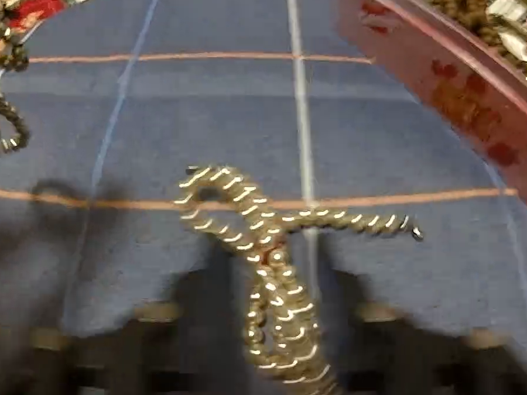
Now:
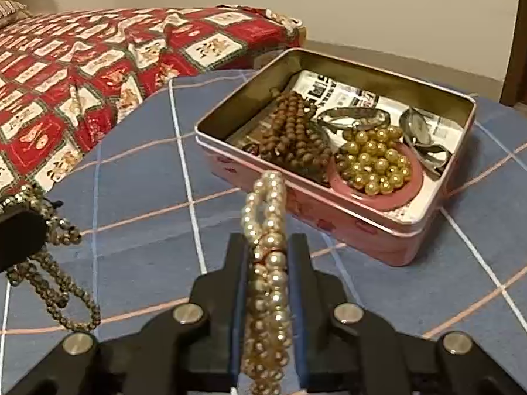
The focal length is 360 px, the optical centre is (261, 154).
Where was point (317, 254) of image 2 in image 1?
[476, 193]
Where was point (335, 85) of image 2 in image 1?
out of view
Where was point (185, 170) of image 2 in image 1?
[294, 15]
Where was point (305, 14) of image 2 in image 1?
out of view
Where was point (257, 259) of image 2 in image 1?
moved
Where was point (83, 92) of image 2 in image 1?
out of view
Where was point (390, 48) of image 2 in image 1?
hidden
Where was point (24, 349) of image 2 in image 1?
out of view
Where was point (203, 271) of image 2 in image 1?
[303, 163]
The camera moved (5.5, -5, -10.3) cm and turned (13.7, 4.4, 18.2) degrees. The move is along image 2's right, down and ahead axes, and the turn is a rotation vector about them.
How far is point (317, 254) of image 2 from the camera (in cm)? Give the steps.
Same point in image 1: (476, 193)
Lens distortion: too large to triangulate
Depth by eye ≈ 24.6 cm
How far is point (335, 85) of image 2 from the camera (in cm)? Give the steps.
Same point in image 1: out of view, so can't triangulate
Depth by eye ≈ 36.6 cm
